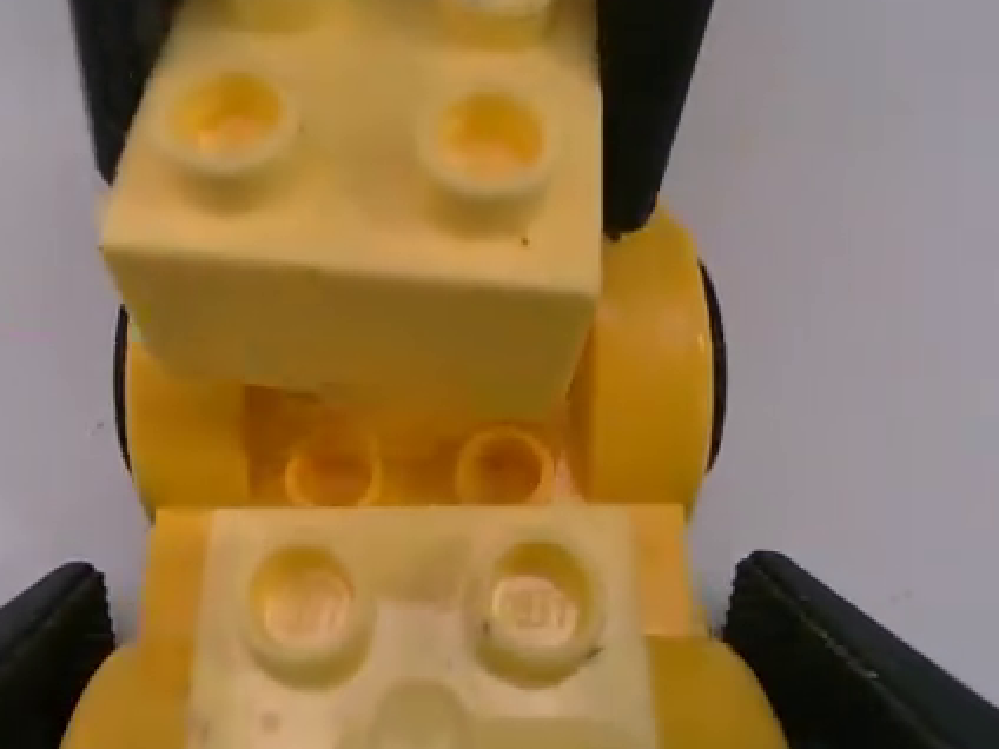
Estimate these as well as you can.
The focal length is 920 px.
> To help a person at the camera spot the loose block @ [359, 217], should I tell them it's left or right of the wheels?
Left.
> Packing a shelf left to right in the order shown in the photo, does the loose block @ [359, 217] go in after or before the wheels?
Before.
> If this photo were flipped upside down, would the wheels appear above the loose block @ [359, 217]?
Yes.
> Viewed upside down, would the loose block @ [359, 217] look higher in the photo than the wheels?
No.
